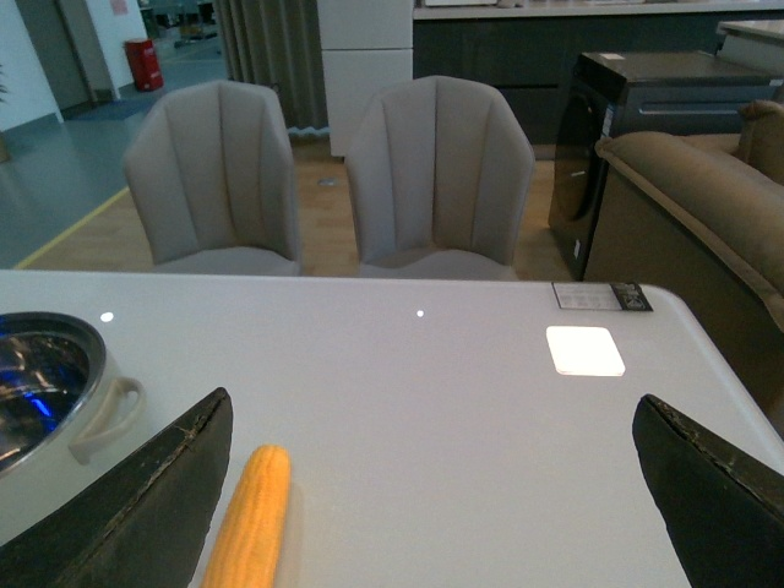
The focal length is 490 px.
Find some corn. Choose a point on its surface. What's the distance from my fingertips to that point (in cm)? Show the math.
Where the fingertips would meet: pixel (430, 409), depth ≈ 10.0 cm
Corn: pixel (251, 522), depth ≈ 38.4 cm
Forward = object depth - fingertip depth = 38.4 - 10.0 = 28.4 cm
Right of the fingertips ≈ -11.9 cm
Down from the fingertips ≈ 15.4 cm
Straight-line distance = sqrt(forward^2 + right^2 + down^2) = sqrt(28.4^2 + (-11.9)^2 + 15.4^2) = 34.4 cm
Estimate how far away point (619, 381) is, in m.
0.604
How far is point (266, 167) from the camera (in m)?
1.224
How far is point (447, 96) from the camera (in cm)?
116.4
